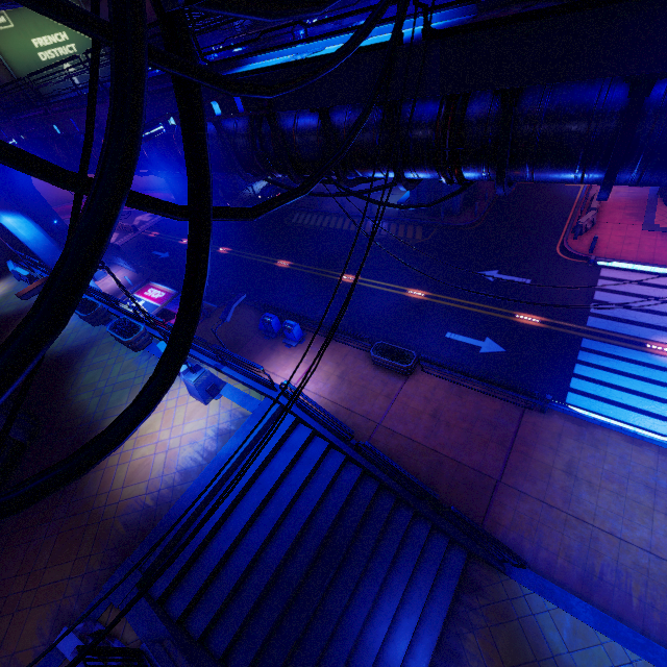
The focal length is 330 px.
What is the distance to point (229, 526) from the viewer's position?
32.0ft

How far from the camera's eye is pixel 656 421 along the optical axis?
12641mm

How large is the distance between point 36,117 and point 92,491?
15.6 m

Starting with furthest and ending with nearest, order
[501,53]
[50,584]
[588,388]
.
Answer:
[588,388] → [50,584] → [501,53]

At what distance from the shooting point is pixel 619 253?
18.9 meters

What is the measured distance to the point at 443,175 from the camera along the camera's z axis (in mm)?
6461

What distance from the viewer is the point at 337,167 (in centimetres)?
746

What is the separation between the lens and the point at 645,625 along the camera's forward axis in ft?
29.6

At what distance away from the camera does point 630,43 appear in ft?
12.6

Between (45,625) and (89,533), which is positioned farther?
(89,533)

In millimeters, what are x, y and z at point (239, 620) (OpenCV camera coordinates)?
(-2477, 7540, 8758)

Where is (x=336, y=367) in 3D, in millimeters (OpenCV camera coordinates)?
(138, 1796, 17688)

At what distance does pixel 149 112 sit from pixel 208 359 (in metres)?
8.30

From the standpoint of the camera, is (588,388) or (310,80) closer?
(310,80)

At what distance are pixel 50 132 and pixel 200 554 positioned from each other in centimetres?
1746

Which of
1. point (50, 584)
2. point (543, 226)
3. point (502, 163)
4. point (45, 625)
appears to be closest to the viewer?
point (502, 163)

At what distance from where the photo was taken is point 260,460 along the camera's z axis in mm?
10602

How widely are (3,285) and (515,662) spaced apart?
116 feet

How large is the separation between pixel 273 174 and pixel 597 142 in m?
7.11

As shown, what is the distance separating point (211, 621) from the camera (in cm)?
862

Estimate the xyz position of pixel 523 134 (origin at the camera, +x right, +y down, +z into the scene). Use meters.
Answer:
(3.01, -3.14, 5.28)

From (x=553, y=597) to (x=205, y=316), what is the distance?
74.1 ft

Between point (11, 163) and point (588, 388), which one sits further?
point (588, 388)
